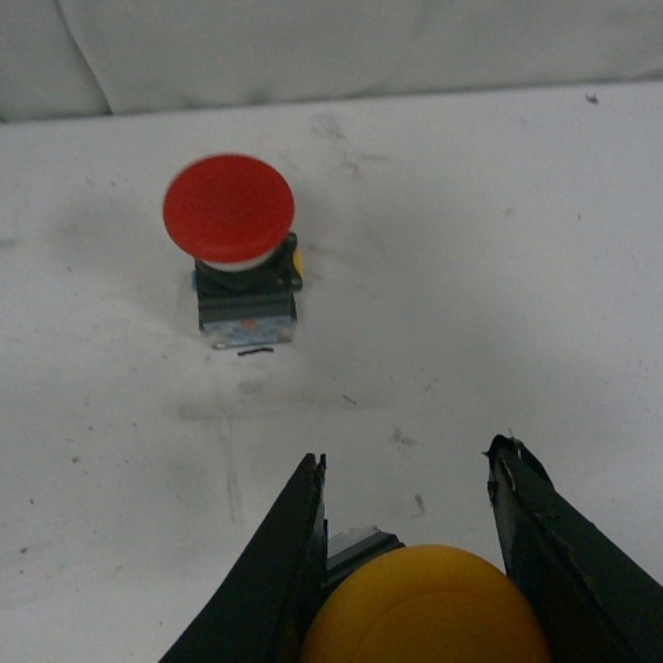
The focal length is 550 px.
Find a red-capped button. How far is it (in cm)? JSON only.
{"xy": [229, 206], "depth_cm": 16.1}
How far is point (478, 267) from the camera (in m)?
0.245
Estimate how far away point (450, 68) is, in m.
0.265
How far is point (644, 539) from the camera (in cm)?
20.3
